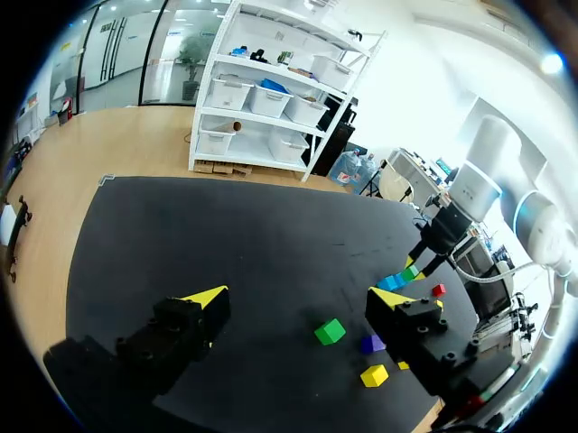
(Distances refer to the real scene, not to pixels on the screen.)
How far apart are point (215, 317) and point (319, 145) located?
5.842ft

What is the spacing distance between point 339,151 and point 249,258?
1836 mm

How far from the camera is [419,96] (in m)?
1.979

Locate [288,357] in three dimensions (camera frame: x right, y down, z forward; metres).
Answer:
(-0.013, 0.196, 0.220)

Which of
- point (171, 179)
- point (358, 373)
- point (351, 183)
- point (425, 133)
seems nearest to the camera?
point (358, 373)

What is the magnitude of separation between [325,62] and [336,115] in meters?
0.499

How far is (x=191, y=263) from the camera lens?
0.255m

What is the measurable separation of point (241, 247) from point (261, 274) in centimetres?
5.9

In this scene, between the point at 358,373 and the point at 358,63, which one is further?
the point at 358,63

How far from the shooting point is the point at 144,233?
24.3cm

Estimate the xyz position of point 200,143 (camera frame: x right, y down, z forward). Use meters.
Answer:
(-0.757, -0.597, 1.255)

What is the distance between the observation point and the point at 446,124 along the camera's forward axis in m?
2.366

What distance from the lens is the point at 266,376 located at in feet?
0.622

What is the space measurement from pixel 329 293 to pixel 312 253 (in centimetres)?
8.9

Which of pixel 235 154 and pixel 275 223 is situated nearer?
pixel 275 223

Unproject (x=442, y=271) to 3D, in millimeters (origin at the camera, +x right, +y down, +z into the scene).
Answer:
(553, 194, 555)

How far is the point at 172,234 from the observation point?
269 millimetres

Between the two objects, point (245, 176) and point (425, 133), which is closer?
point (245, 176)

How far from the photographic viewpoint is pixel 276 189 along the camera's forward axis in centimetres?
45.7

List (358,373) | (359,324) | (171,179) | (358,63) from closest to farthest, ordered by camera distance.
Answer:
(358,373), (359,324), (171,179), (358,63)

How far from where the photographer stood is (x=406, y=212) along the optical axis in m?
0.750

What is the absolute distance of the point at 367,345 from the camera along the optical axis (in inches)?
10.16

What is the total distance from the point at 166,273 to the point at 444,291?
69.3 centimetres
